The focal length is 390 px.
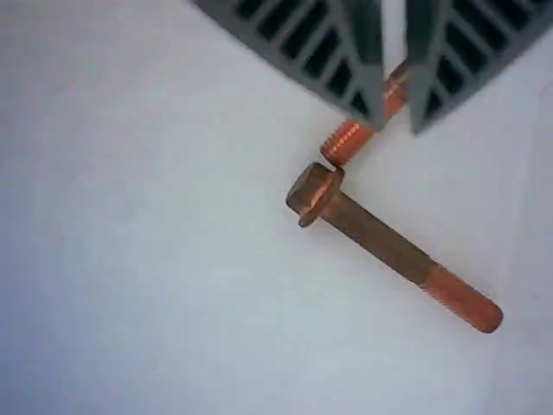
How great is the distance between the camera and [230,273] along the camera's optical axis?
0.806ft

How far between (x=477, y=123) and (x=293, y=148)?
116 mm

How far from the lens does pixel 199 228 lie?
9.76 inches

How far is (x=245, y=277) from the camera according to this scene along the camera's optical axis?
245 mm

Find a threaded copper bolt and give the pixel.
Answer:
(345, 143)

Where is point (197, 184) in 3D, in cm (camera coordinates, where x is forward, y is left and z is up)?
(25.0, 4.4, 1.1)

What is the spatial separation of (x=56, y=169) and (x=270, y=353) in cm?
17.7

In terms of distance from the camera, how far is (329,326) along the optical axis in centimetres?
24.3

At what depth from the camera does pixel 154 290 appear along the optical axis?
24.5 centimetres

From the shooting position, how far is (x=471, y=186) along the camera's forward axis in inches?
9.65

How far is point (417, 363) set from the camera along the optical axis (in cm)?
24.0

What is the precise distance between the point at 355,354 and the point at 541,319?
0.378 ft

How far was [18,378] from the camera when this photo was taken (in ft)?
0.80

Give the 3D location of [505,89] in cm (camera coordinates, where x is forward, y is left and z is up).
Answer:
(24.6, -14.9, 7.1)

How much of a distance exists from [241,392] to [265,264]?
0.08m
